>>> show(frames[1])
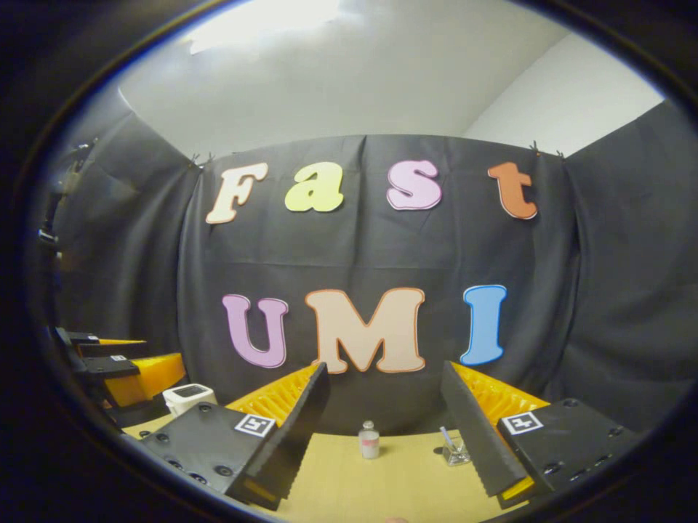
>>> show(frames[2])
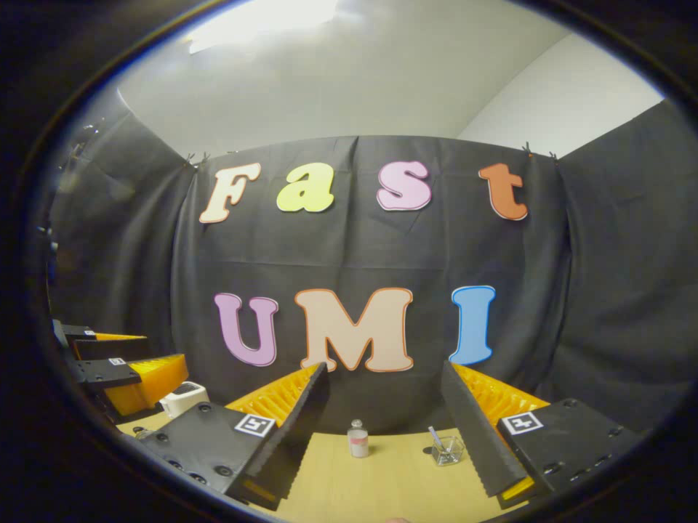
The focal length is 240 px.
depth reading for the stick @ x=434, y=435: 46.3 centimeters.
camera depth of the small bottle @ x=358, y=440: 48.6 centimeters.
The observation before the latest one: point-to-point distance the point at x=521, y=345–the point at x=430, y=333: 34.2 centimeters.
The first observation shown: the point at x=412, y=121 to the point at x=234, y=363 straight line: 284.9 centimeters.
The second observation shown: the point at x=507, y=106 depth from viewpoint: 127.7 centimeters.
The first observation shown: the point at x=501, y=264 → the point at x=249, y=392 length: 107.6 centimeters.
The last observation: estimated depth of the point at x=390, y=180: 80.1 centimeters.
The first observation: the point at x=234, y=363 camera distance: 74.7 centimeters.
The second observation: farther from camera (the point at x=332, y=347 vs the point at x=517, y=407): The point at x=332, y=347.
